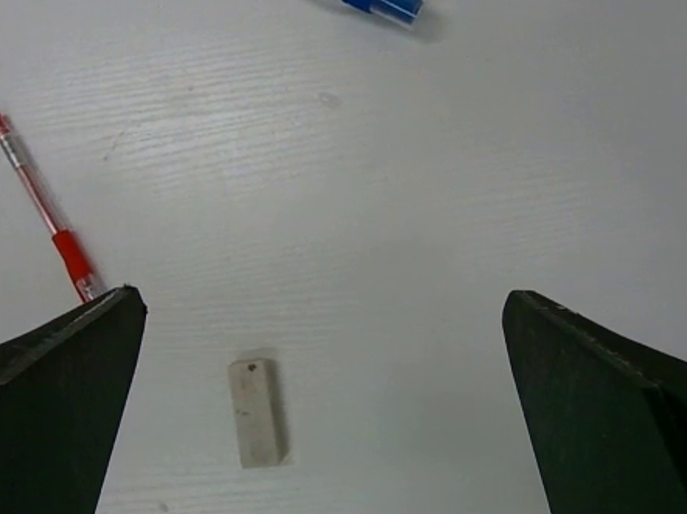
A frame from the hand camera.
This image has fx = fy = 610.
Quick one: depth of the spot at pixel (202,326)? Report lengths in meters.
0.329 meters.
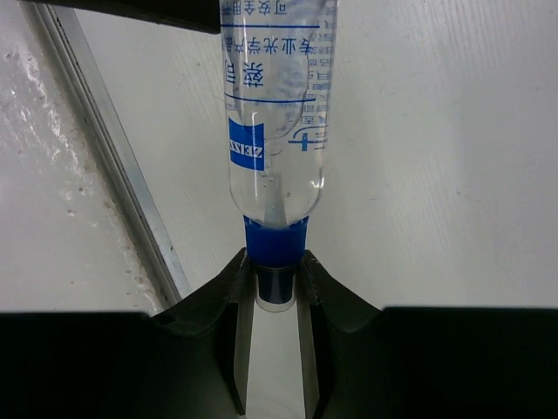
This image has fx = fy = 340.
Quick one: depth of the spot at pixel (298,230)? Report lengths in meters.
0.117 meters.
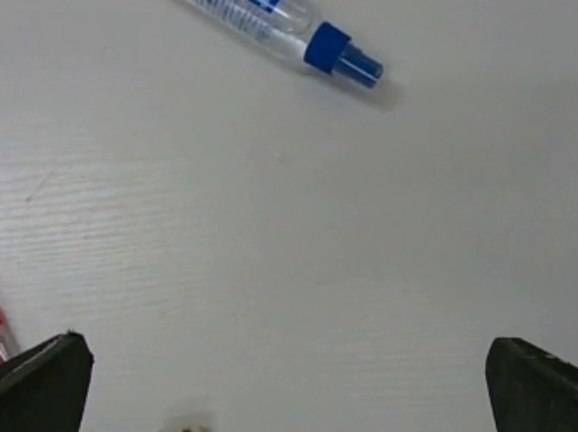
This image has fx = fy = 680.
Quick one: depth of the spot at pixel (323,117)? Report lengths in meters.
0.355 meters.
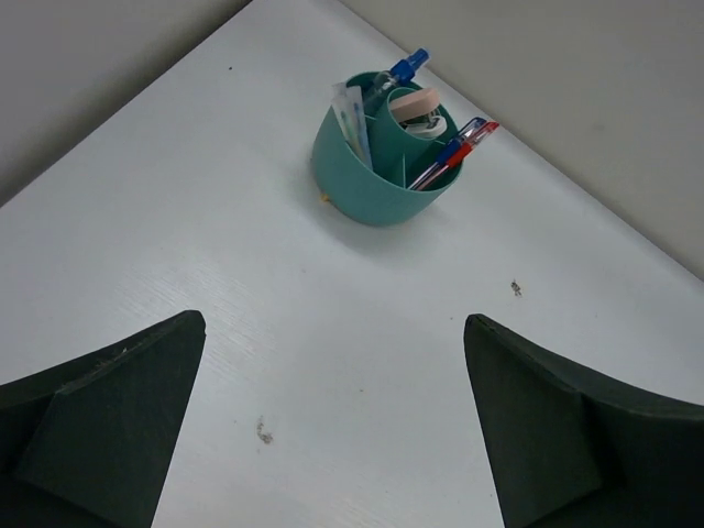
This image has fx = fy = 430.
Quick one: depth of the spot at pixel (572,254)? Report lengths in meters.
0.589 meters.
